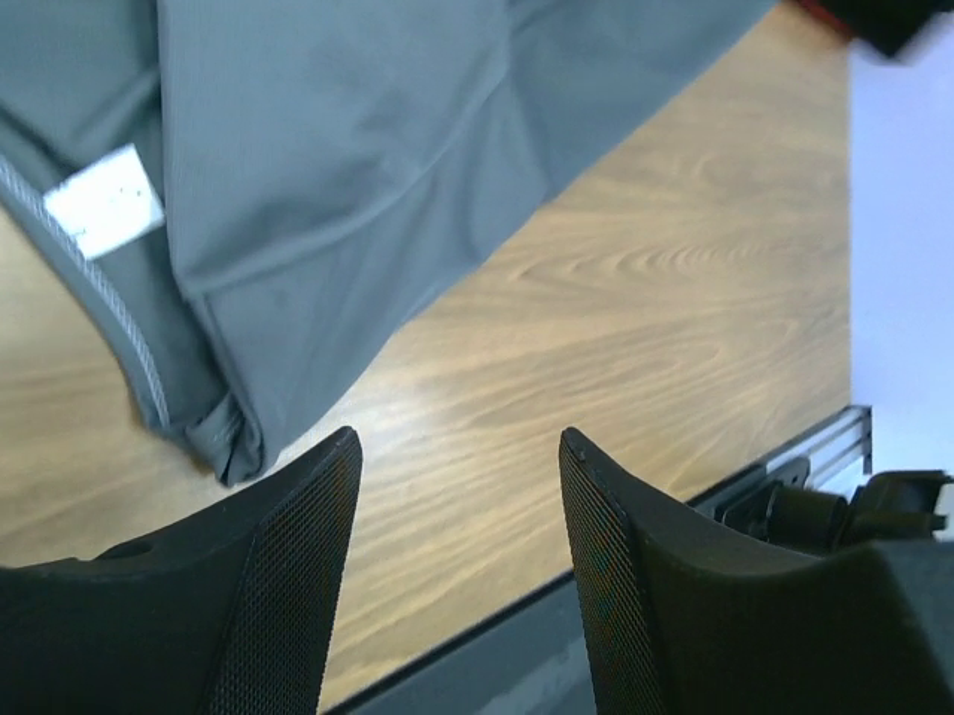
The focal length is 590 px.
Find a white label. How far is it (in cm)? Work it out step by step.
Pixel: (108, 204)
Endpoints: (63, 225), (150, 182)
Span in pixels = sqrt((150 - 63)^2 + (225 - 182)^2) = 97 px
Real span ≈ 3.0 cm
Distance = focal length * real span / span in pixels = 590 * 3.0 / 97 = 18.2 cm
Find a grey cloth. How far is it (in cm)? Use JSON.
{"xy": [343, 152], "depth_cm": 25.0}
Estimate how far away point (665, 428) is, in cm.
43.7
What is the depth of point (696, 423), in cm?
46.9
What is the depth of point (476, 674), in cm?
31.8
